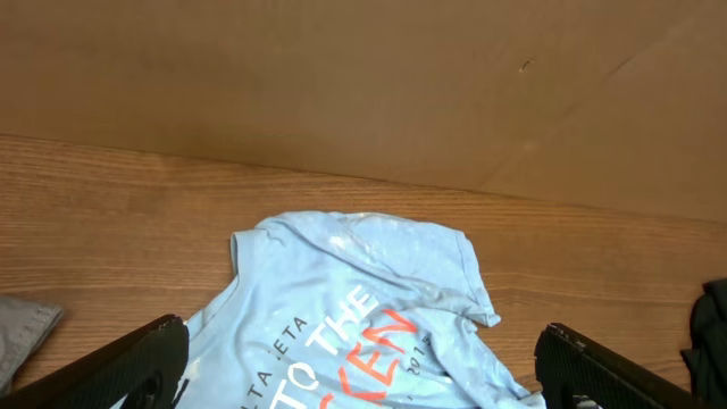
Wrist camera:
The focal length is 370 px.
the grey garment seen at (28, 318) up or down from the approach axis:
down
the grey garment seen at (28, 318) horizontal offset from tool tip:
25.7 centimetres left
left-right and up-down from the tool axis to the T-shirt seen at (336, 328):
3.2 centimetres left / 22.8 centimetres down
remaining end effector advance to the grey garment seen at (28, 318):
14.1 centimetres
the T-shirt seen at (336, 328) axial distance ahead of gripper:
23.5 centimetres
